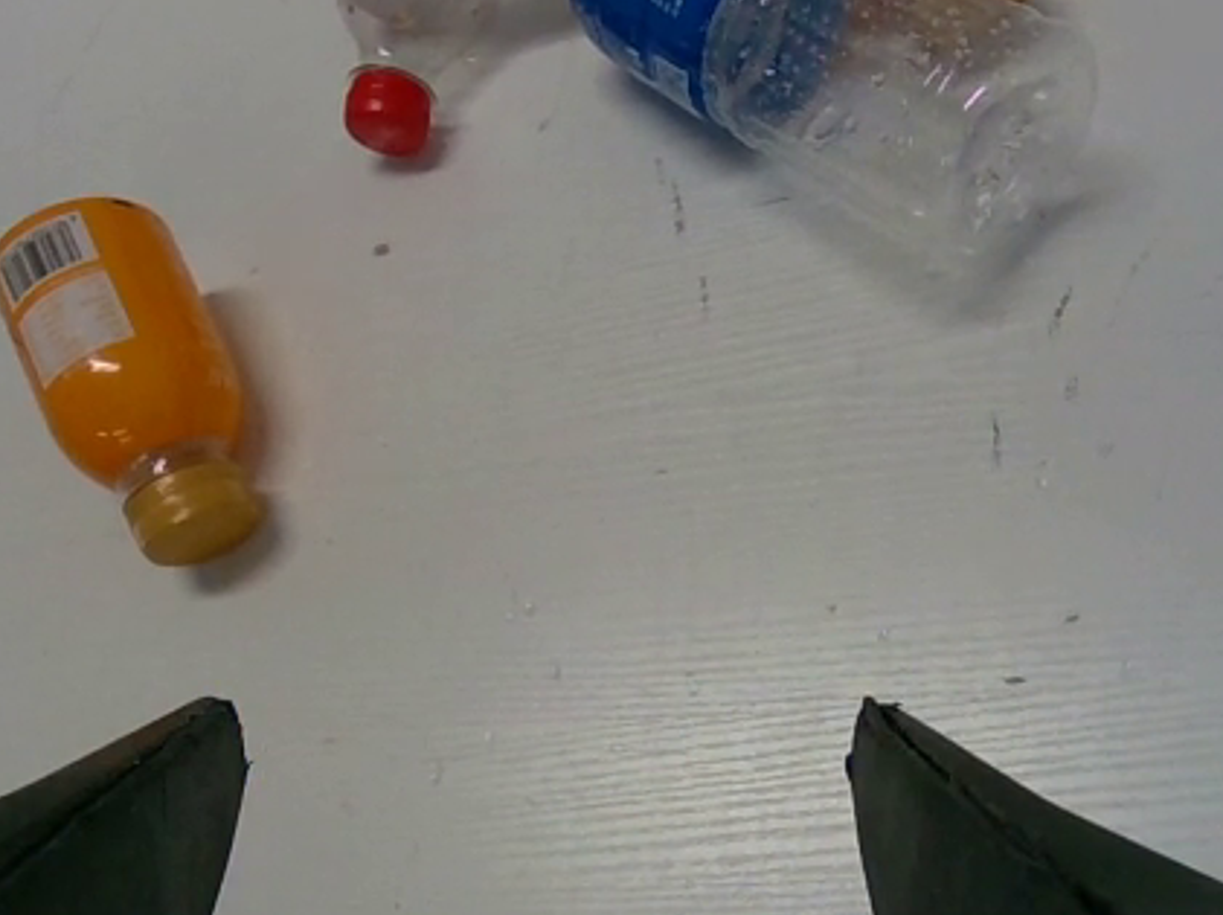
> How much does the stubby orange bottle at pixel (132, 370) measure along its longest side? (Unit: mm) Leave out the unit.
125
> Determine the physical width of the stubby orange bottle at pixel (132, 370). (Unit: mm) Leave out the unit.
61
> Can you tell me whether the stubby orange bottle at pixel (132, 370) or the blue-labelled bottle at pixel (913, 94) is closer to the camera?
blue-labelled bottle
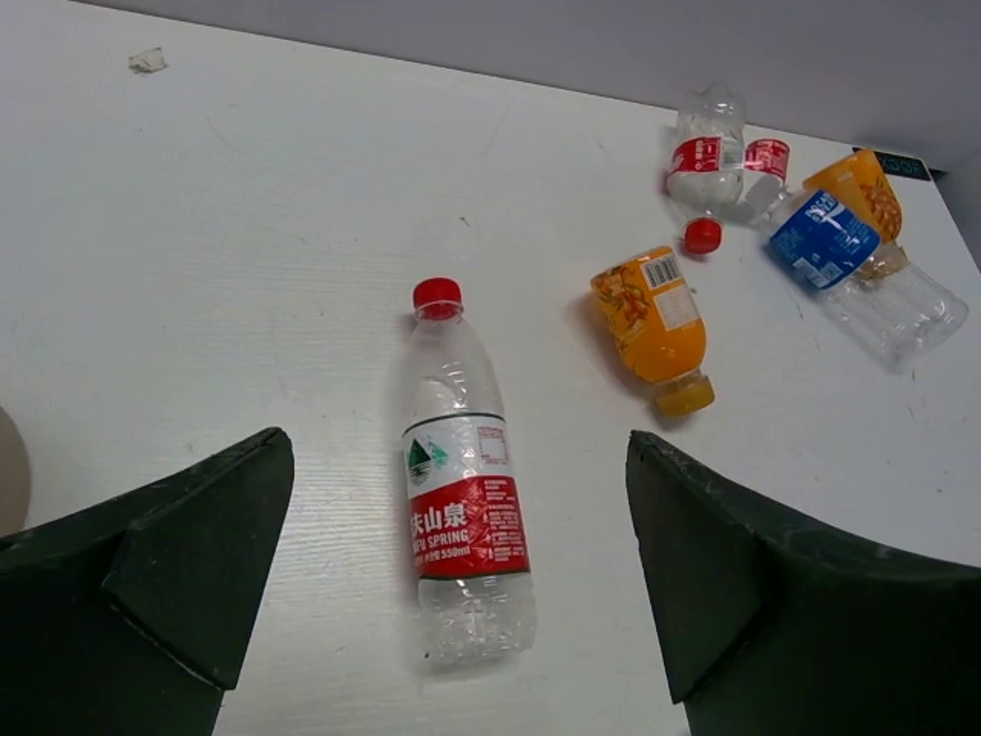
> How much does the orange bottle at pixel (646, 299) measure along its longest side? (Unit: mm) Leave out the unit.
115
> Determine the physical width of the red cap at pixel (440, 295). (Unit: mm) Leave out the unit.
31
